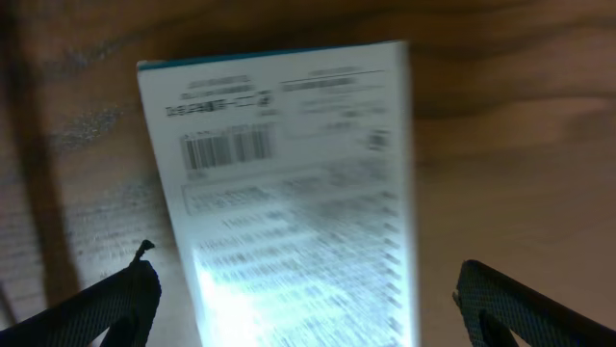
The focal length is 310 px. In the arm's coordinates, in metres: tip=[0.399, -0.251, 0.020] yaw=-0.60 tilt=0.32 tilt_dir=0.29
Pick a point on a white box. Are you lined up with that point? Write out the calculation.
White box: pixel (288, 193)
Going straight down, the gripper lands at: (300, 275)
Gap right in the image ≈ -0.005 m
Gap up in the image ≈ 0.028 m
Image right, in the arm's axes = (cos(yaw), sin(yaw)) = (cos(-0.60), sin(-0.60)) = (0.825, -0.565)
Image up, in the arm's axes = (-sin(yaw), cos(yaw)) = (0.565, 0.825)
Move = gap right × image right + gap up × image up = -0.005 × (0.825, -0.565) + 0.028 × (0.565, 0.825) = (0.012, 0.026) m
New position = tip + move = (0.399, -0.251) + (0.012, 0.026) = (0.411, -0.225) m
Length of the move = √(0.012² + 0.026²) = 0.029 m
Lined up (within 0.02 m)? 0.029 ≥ 0.02, so no
